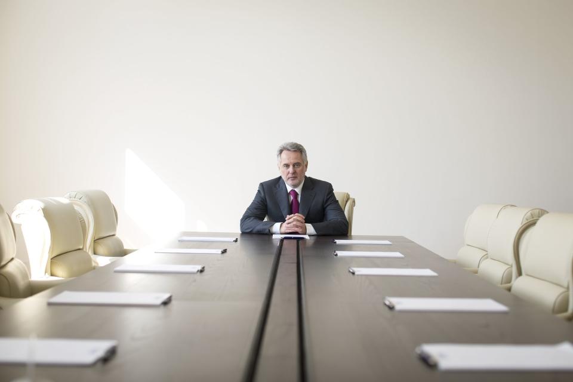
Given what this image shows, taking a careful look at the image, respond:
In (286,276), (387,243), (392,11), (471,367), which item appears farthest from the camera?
(392,11)

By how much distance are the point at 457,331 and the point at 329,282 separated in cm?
75

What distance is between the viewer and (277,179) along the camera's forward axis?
14.8ft

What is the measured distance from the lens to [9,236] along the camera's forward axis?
2639 mm

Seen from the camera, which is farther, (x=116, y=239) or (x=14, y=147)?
(x=14, y=147)

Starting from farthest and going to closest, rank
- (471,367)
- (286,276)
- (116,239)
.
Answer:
1. (116,239)
2. (286,276)
3. (471,367)

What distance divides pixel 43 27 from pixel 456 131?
6.11m

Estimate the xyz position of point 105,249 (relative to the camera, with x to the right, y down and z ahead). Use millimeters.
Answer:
(-1535, 498, 3998)

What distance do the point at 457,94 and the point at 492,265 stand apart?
12.9 ft

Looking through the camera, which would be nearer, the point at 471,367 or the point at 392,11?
the point at 471,367

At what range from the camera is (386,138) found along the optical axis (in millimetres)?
6746

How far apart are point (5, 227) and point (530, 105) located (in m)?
6.79

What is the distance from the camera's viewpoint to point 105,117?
6.79 metres

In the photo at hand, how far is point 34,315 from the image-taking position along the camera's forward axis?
1.53m

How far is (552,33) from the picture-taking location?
685cm

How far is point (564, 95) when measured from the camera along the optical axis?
22.6 ft

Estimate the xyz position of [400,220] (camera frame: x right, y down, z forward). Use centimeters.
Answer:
(164, 42, 677)

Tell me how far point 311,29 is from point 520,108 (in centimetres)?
323

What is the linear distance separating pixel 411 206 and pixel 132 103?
14.0ft

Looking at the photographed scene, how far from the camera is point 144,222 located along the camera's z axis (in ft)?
22.2

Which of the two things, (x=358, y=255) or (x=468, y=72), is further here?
(x=468, y=72)

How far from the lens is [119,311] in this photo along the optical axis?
62.3 inches

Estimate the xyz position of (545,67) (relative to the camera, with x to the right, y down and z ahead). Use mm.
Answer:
(3763, -1801, 6863)
